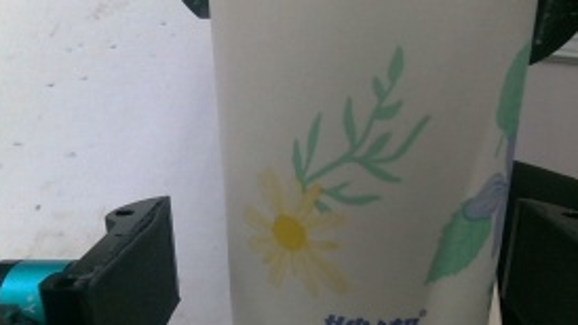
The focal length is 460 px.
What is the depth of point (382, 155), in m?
0.073
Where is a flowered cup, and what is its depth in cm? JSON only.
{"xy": [372, 55], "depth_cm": 6.8}
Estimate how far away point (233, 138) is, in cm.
8.3
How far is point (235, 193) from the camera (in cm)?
8.6
